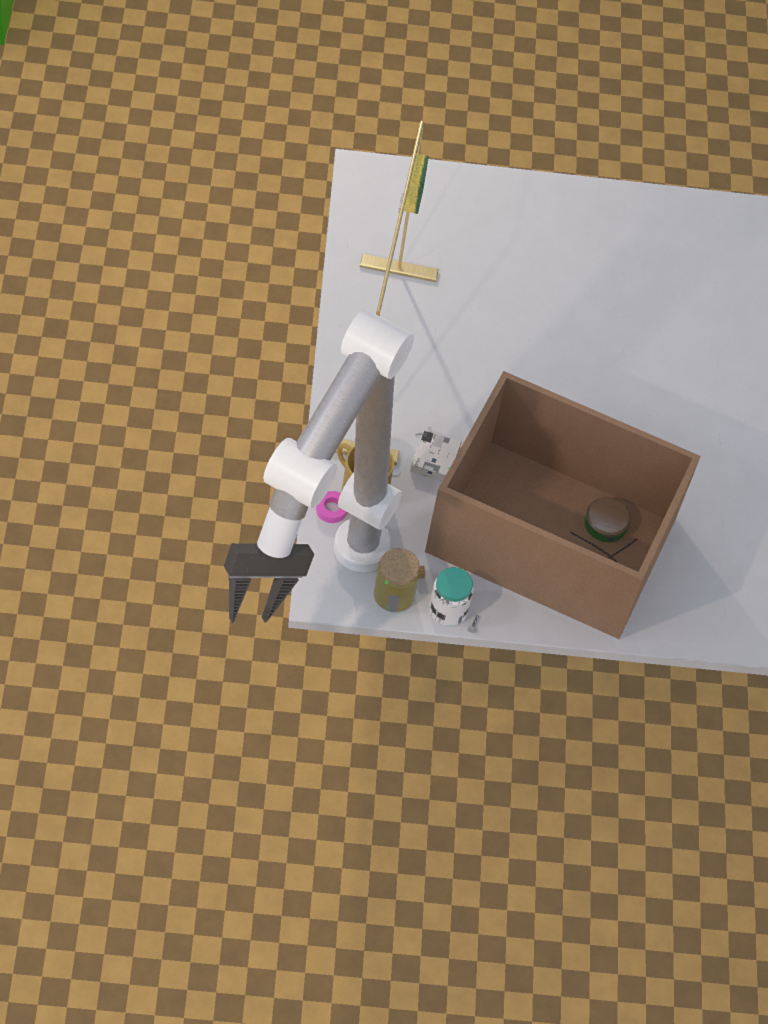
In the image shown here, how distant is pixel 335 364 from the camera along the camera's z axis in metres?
4.24

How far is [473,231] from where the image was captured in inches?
175.17

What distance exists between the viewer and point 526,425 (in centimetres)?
407.2

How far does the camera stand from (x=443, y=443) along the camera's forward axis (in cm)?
412.7

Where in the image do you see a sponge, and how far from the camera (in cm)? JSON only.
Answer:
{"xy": [416, 184], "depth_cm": 395.4}

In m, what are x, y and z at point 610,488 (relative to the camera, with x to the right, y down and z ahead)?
(0.437, -0.045, 4.111)

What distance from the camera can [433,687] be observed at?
479.1 centimetres

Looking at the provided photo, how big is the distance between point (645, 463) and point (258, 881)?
4.137 ft

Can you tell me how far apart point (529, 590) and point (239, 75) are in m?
2.29

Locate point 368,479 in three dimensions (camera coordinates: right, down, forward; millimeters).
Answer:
(-27, -57, 3727)

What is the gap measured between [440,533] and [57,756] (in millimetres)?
1160

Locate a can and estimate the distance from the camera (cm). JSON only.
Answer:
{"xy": [607, 519], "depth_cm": 405.4}

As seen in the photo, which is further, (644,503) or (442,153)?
(442,153)

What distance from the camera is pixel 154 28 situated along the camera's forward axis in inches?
227.56

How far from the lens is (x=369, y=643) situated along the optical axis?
4.84m

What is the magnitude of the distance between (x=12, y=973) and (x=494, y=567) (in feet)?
4.39

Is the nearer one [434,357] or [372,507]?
[372,507]

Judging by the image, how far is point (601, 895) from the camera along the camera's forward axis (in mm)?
4562

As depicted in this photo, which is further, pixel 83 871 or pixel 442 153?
pixel 442 153
